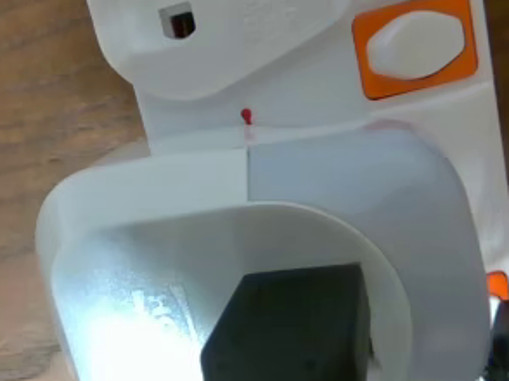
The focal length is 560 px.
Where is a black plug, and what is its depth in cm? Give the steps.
Position in the image: (286, 348)
Edges: (203, 370), (366, 370)
Size in pixels = 366 − 203 = 163 px
True size ≈ 1.7 cm
Depth = focal length × true size ÷ size in pixels = 560 × 1.7 ÷ 163 = 5.8 cm
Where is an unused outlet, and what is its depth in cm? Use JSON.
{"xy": [179, 23], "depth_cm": 10.7}
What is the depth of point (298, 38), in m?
0.098
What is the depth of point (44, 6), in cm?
13.7
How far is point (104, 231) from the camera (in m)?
0.084
